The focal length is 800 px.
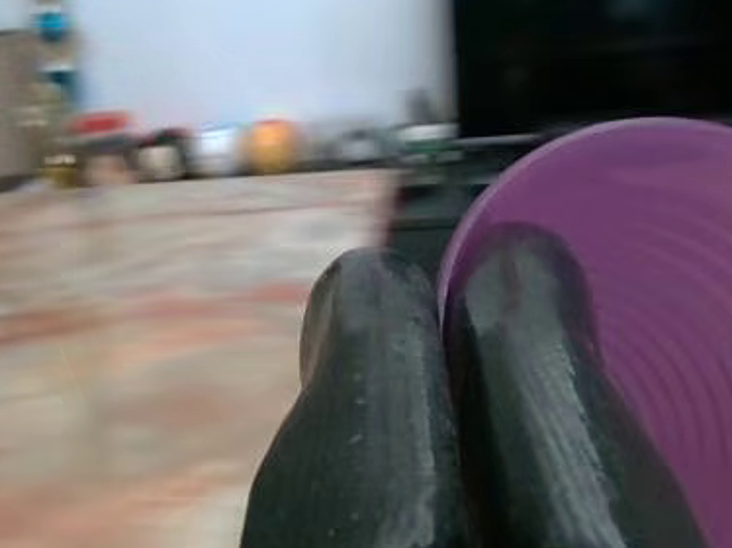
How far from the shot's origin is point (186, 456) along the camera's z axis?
1.293 ft

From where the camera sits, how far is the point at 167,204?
0.883 m

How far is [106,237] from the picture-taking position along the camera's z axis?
79.5 cm

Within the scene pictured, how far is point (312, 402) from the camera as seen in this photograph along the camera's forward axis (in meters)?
0.071

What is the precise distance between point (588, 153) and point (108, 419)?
373 millimetres

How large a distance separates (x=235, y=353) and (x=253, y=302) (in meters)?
0.080

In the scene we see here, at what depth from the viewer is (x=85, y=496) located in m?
0.372

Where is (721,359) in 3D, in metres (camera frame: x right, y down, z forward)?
(0.060, 0.014, 0.134)

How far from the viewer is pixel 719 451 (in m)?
0.135

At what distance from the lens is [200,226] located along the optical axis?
2.616ft

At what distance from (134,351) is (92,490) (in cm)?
14.6

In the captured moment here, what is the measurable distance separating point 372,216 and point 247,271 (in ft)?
0.590

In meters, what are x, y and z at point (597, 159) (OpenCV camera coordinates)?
(0.035, -0.017, 0.120)

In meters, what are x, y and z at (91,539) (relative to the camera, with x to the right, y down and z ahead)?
(-0.117, 0.113, 0.343)

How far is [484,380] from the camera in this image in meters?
0.073

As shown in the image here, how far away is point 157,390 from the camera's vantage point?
462mm

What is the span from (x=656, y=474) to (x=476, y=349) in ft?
0.068
